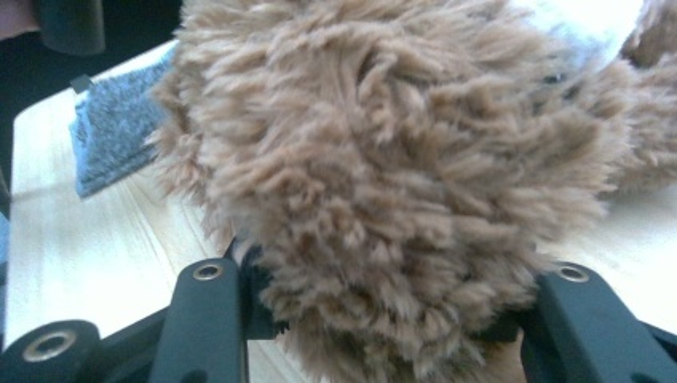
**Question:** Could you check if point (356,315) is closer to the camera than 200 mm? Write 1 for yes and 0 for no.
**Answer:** 1

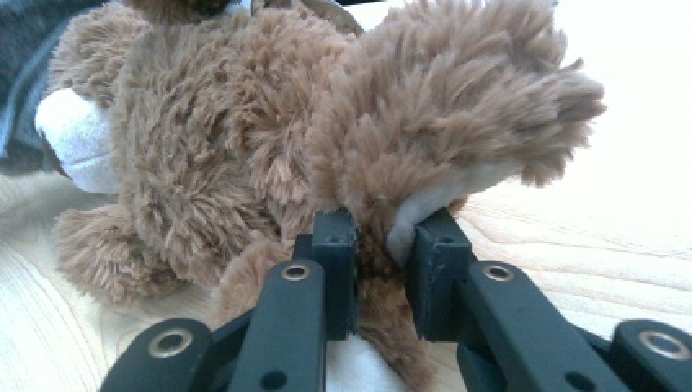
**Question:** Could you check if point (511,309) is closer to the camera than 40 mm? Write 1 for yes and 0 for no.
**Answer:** 0

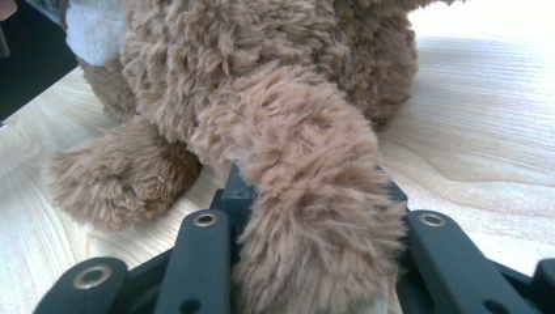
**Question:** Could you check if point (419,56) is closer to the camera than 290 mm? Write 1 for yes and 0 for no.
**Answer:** 1

